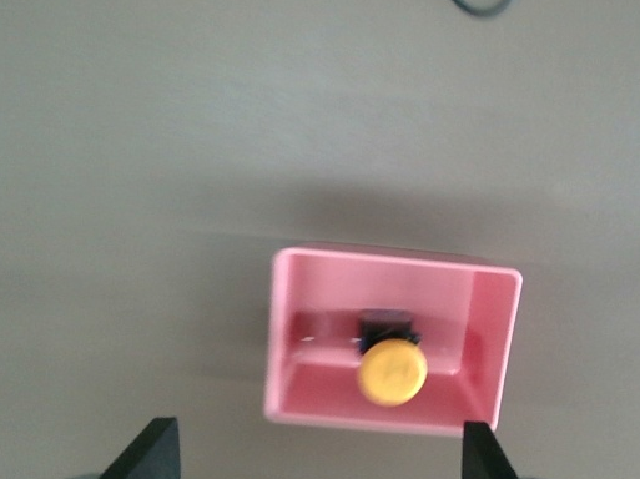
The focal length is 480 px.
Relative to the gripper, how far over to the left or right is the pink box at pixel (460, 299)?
8.9 centimetres to the right
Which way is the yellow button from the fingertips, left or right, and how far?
3.2 centimetres to the right
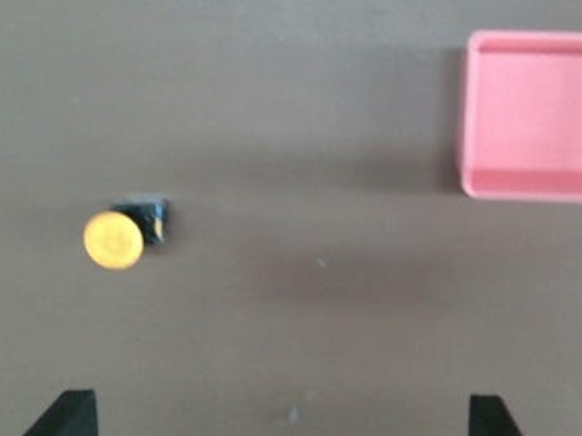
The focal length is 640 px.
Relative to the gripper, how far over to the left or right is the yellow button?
13.2 centimetres to the left
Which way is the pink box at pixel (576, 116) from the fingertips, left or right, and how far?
20.1 centimetres to the right
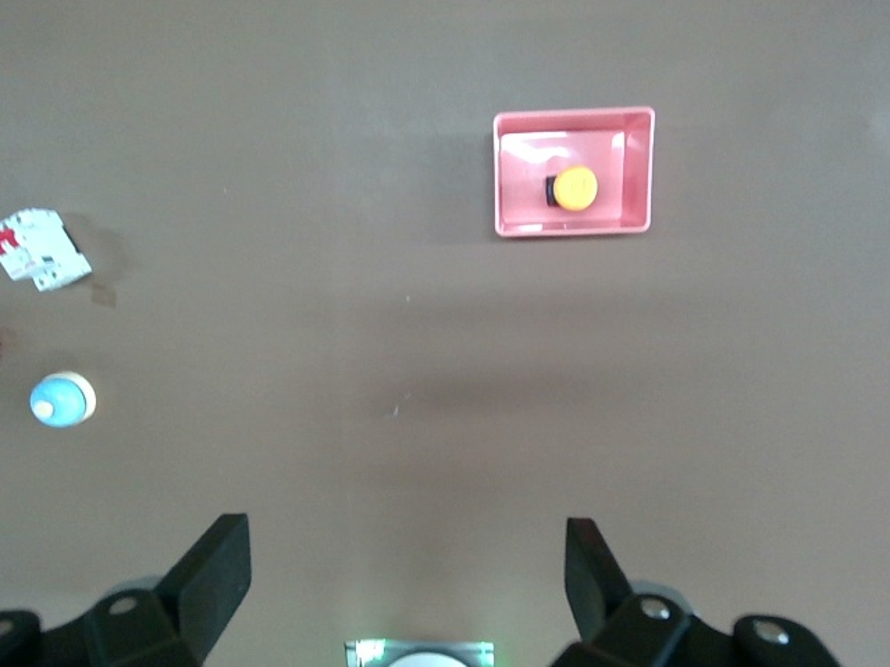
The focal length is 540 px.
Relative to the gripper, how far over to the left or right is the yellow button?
12.9 centimetres to the right
